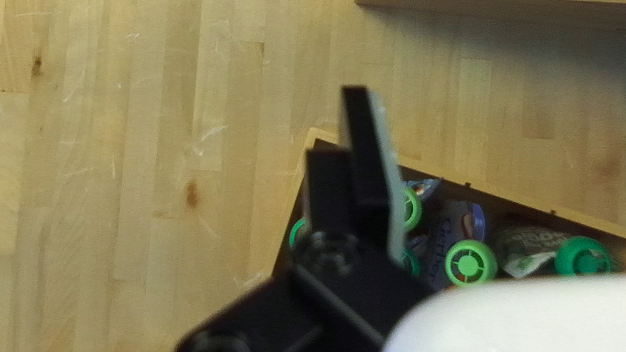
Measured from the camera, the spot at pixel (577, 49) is 641 millimetres away.
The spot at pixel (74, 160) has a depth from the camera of 633 millimetres.
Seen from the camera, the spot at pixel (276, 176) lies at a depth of 639 millimetres.
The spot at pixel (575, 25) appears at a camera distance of 629 millimetres.
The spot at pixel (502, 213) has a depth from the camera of 607 millimetres.
